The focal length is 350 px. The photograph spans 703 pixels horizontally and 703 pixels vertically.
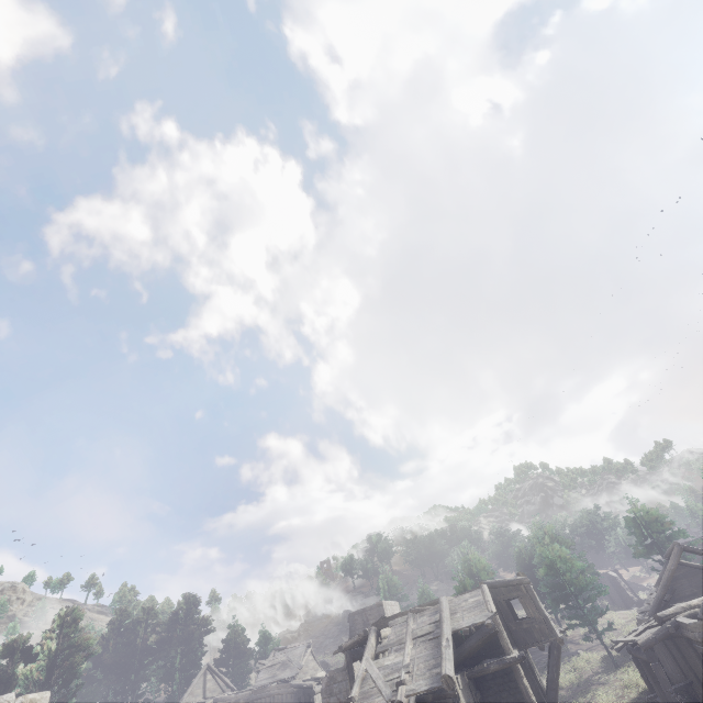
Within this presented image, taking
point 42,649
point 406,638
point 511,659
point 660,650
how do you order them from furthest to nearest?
point 42,649 → point 660,650 → point 406,638 → point 511,659

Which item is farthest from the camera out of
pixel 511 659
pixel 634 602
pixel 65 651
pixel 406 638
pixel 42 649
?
pixel 634 602

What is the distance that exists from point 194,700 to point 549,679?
4346 cm

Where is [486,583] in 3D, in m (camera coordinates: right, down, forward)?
(7.64, 13.20, 19.97)

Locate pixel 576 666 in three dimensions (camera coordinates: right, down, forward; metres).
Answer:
(19.48, 27.29, 30.48)

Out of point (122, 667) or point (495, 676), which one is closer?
point (495, 676)

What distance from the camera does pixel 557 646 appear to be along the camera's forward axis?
688 inches

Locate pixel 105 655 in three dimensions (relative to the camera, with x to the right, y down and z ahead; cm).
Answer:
(-3464, 4285, 4959)

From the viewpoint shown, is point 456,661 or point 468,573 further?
point 468,573

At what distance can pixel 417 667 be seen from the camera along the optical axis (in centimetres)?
1614

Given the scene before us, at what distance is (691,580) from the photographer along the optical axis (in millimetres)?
26297

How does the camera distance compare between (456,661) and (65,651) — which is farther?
(65,651)

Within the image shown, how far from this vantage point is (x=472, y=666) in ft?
57.9

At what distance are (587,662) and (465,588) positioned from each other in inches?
618

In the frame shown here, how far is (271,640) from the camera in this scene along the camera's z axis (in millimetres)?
69312

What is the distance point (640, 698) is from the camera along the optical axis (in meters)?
23.1

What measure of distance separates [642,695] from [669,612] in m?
8.98

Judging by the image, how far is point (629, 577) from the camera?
209 feet

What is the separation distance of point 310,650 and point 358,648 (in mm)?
24351

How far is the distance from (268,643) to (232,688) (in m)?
31.0

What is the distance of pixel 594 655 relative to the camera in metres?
31.4

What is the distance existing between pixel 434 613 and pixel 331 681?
685 inches

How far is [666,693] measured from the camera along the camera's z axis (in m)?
17.9
